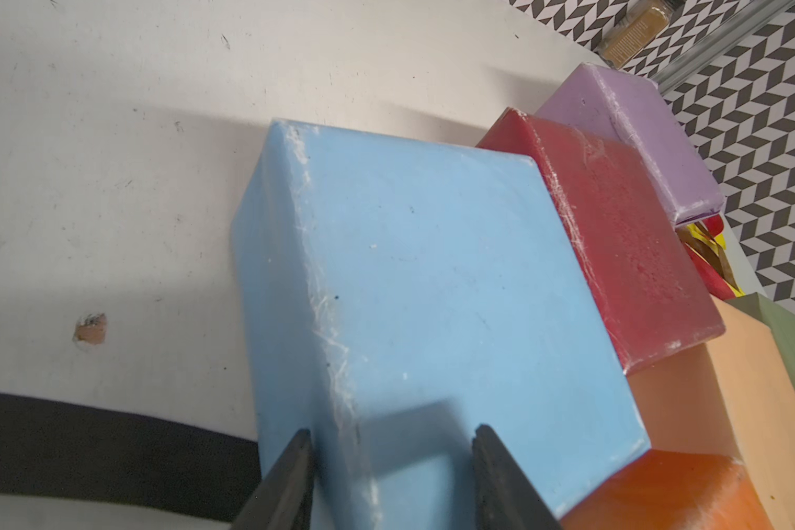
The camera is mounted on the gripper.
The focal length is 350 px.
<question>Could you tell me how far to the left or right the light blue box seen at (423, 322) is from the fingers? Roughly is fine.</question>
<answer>0.02 metres right</answer>
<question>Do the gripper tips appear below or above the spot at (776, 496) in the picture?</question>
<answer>above</answer>
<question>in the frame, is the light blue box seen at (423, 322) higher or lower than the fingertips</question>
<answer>higher</answer>
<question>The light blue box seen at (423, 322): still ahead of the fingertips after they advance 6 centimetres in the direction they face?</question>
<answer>nope</answer>
